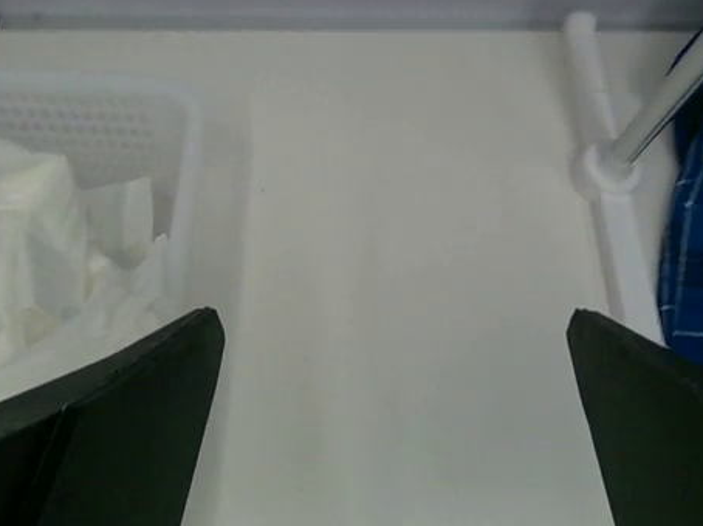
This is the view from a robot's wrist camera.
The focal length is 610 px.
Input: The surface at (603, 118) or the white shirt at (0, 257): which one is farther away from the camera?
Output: the surface at (603, 118)
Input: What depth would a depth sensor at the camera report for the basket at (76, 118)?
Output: 18.7 inches
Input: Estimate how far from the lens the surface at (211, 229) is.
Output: 20.5 inches
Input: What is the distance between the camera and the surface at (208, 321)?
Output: 5.6 inches
